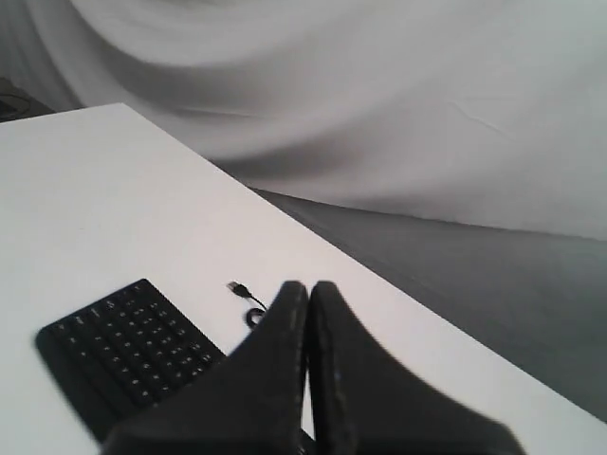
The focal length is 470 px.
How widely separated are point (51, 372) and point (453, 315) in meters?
0.73

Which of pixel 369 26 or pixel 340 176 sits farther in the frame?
pixel 340 176

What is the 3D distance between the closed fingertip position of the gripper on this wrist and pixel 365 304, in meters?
0.60

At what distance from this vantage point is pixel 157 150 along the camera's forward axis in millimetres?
964

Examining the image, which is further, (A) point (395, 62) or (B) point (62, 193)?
(A) point (395, 62)

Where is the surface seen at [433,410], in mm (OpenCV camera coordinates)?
(17, 26, 61)

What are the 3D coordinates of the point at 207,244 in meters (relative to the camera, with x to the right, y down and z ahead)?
(-0.153, 0.057, 0.746)

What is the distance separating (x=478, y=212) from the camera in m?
0.84

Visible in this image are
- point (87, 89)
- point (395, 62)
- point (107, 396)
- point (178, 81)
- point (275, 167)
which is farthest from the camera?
point (87, 89)

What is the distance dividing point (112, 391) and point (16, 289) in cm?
21.8

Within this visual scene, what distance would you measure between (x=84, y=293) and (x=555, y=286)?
2.421ft

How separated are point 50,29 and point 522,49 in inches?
58.47

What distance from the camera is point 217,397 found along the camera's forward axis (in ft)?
0.21

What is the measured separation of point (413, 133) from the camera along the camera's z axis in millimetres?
871

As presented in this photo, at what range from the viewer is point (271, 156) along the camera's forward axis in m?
1.12

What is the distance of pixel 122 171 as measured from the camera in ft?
2.88

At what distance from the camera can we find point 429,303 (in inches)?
38.75

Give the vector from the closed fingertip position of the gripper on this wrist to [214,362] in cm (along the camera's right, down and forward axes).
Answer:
(-10.3, 14.4, 42.0)

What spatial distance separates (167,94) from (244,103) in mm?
296

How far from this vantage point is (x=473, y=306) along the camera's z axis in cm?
91.8

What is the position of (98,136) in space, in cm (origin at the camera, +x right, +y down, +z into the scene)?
(-41.9, -14.6, 96.3)

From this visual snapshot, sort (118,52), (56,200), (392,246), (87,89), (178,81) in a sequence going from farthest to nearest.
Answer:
(87,89) > (118,52) > (178,81) > (392,246) > (56,200)

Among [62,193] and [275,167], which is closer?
[62,193]

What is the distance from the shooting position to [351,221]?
1.04 m

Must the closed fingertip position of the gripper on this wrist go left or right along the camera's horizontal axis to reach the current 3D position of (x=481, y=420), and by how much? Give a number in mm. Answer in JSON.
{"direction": "right", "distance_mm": 20}

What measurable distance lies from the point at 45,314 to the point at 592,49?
2.609ft

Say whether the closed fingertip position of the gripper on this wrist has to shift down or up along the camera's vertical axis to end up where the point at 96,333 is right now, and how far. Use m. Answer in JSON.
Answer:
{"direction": "down", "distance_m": 0.111}
